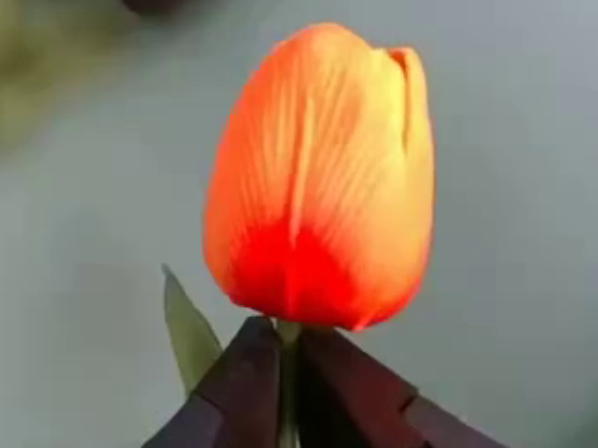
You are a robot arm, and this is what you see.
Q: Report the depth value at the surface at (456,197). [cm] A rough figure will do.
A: The range from the camera to the surface at (456,197) is 16 centimeters.
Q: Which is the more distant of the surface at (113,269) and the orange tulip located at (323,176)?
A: Of the surface at (113,269) and the orange tulip located at (323,176), the more remote from the camera is the surface at (113,269).
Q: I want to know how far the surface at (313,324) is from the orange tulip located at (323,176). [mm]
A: Measured point to point, the surface at (313,324) and the orange tulip located at (323,176) are 24 millimeters apart.
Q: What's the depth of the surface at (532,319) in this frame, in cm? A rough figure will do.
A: The camera sees the surface at (532,319) at a depth of 15 centimeters.
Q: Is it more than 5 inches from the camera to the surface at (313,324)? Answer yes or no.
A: No
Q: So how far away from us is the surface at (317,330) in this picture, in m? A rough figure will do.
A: Along the camera's viewing axis, the surface at (317,330) is 0.10 meters out.
